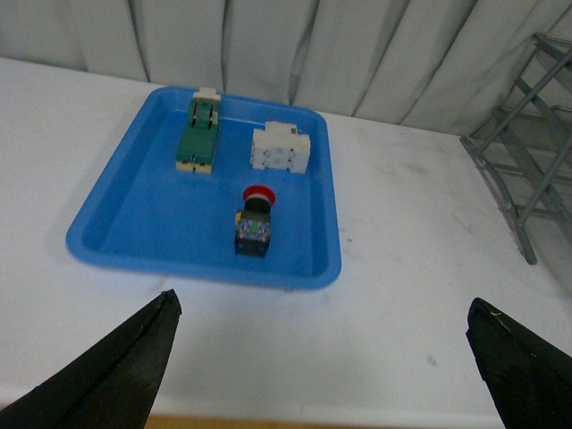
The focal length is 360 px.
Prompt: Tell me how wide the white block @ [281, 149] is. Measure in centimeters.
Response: 7.6 centimeters

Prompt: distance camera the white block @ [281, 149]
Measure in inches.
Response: 18.2 inches

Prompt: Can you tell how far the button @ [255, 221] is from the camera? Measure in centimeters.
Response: 37.4 centimeters

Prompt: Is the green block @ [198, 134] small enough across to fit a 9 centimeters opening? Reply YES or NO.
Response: YES

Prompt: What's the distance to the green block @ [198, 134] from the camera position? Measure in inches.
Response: 18.1 inches

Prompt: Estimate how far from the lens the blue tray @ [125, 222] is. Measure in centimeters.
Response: 38.2 centimeters

